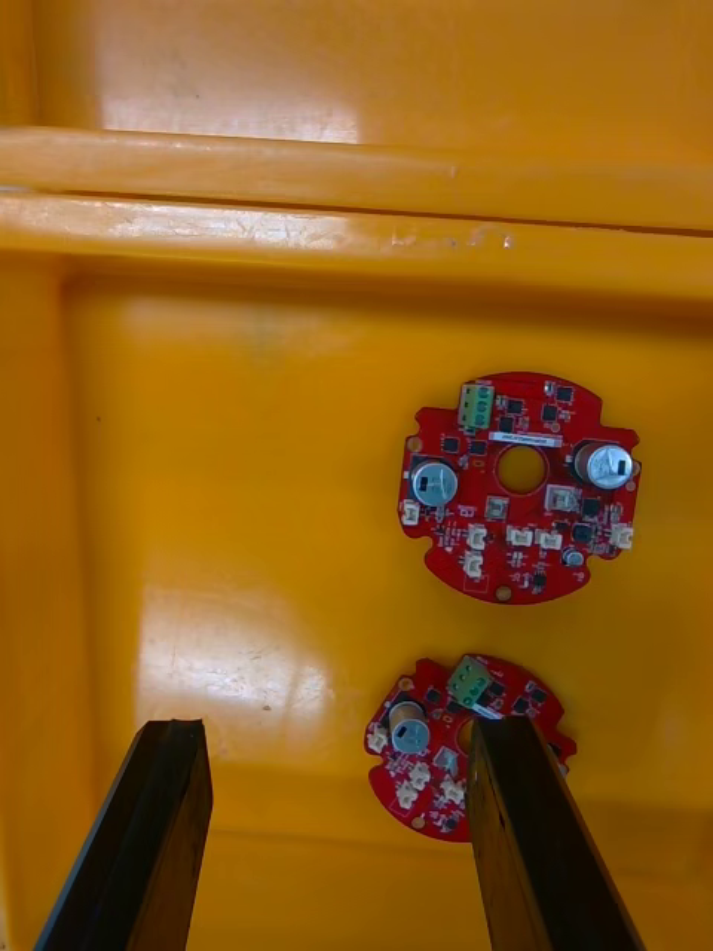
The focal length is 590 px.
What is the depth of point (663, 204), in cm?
14.8
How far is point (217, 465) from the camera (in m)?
0.24
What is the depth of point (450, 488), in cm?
21.2
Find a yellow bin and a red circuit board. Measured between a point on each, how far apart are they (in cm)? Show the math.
Yellow bin: pixel (223, 299), depth ~ 22.5 cm
Red circuit board: pixel (548, 540), depth ~ 22.7 cm
Difference across the image ~ 15.7 cm
Depth difference = 22.7 - 22.5 = 0.2 cm
Straight-line distance = sqrt(difference across the image**2 + depth difference**2) = sqrt(15.7**2 + 0.2**2) = 15.7 cm
